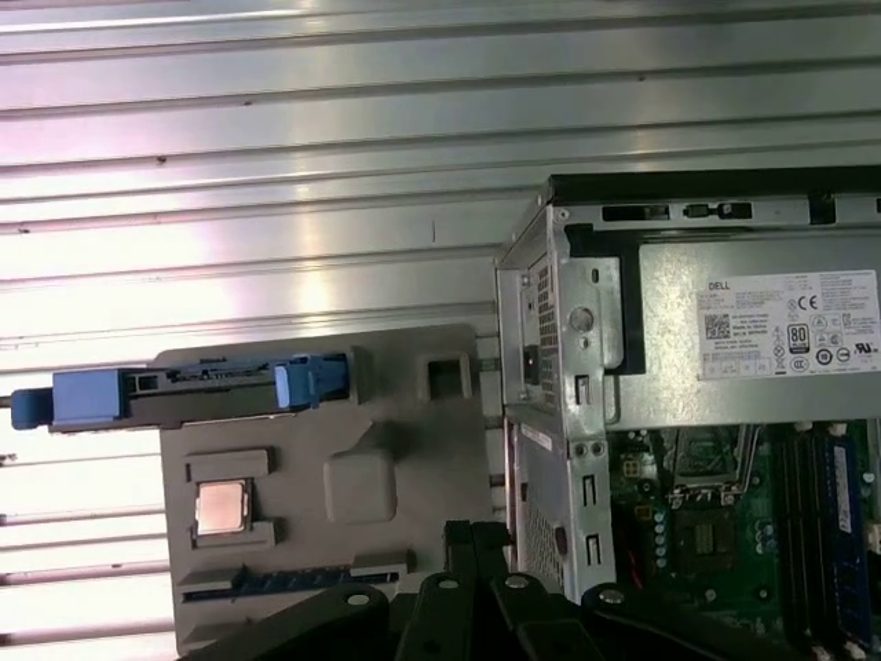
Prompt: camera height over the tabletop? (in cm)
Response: approx. 38.0 cm

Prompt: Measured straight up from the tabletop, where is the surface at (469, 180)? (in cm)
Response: approx. 0.0 cm

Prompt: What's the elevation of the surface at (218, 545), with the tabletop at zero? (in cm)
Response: approx. 1.6 cm

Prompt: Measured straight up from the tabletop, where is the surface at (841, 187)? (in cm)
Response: approx. 17.1 cm

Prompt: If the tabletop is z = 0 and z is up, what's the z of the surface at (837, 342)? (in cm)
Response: approx. 16.0 cm

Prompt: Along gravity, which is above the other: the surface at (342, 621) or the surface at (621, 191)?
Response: the surface at (342, 621)

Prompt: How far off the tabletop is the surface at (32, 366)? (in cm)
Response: approx. 0.0 cm

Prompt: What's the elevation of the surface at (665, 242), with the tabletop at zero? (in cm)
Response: approx. 16.2 cm

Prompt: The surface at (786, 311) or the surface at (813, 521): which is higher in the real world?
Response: the surface at (786, 311)

